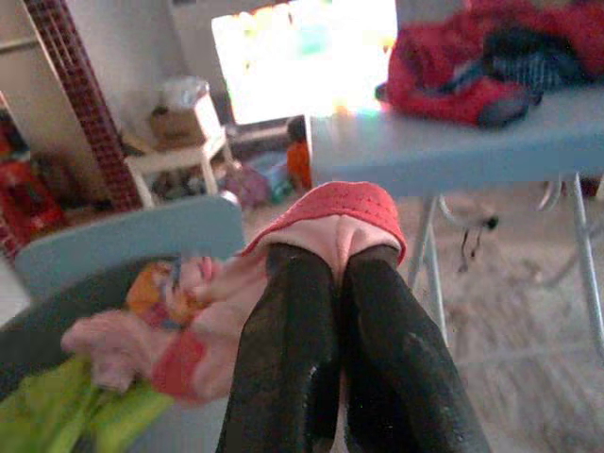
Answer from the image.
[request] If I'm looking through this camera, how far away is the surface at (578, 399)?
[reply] 33.1 inches
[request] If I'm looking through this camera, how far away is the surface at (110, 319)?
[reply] 13.8 inches
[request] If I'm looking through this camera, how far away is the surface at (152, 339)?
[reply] 12.9 inches
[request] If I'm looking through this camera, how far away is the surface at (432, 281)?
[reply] 32.0 inches
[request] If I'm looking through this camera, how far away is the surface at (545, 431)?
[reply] 31.6 inches
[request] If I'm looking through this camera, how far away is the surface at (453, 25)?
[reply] 20.6 inches
